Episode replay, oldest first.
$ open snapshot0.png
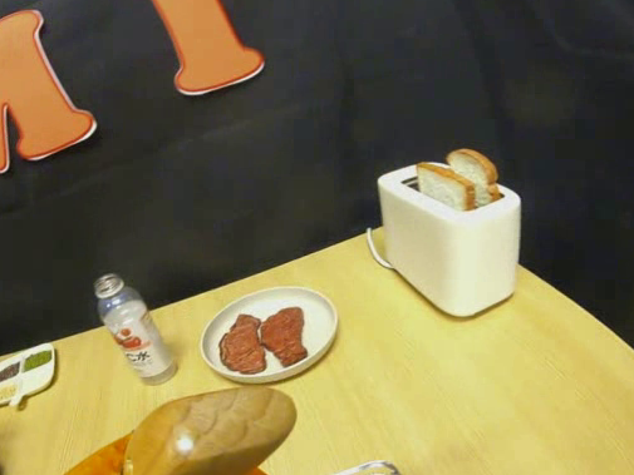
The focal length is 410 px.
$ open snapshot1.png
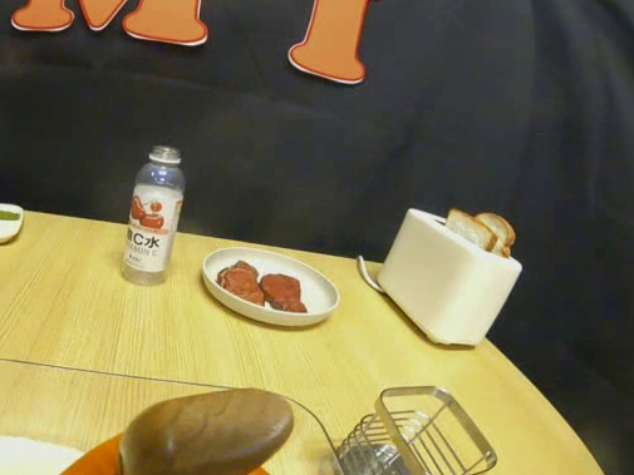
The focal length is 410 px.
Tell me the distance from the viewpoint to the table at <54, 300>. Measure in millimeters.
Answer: 372 mm
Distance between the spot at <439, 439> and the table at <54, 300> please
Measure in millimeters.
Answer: 457 mm
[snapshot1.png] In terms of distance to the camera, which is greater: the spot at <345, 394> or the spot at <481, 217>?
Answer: the spot at <481, 217>
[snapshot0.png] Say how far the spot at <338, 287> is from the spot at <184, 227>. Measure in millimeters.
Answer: 307 mm
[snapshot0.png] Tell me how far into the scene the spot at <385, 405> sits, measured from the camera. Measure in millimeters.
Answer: 421 mm
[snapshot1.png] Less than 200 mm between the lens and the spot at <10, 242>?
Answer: nope
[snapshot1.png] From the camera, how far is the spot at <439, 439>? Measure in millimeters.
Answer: 357 mm
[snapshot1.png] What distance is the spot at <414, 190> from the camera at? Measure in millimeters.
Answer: 874 mm
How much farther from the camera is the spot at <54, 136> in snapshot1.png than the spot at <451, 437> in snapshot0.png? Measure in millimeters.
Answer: 243 mm
